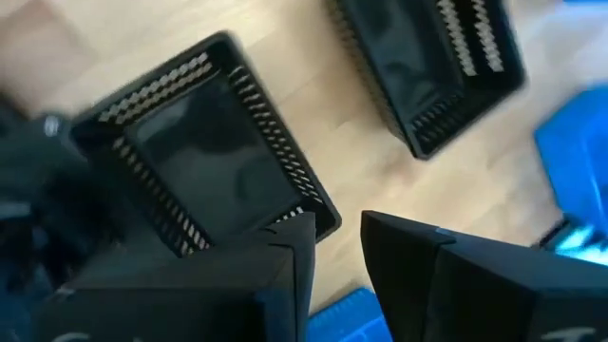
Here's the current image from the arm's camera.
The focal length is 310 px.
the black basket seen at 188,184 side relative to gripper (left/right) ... Left.
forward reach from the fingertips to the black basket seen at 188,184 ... 13.5 centimeters.
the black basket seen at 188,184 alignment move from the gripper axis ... 10.7 centimeters left, then 3.8 centimeters down.
